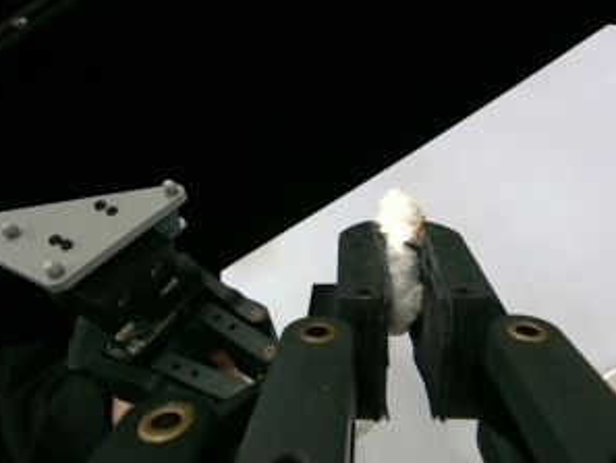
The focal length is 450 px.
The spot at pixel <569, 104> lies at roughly 0.376 m from the camera.
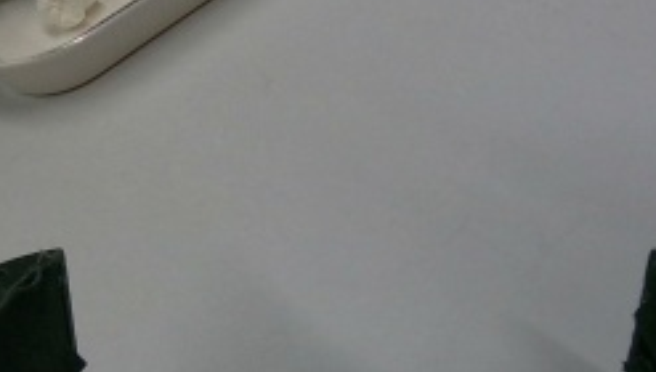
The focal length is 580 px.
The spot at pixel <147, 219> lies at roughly 0.150 m from the camera.
